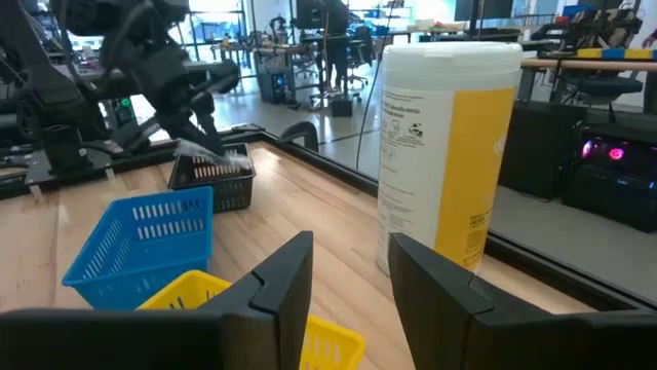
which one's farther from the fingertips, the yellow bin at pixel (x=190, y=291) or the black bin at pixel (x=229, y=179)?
the black bin

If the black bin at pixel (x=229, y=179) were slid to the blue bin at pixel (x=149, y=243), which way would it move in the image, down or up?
down

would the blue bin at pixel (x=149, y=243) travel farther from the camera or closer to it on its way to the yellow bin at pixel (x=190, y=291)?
closer

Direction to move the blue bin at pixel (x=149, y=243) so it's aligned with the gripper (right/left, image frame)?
right

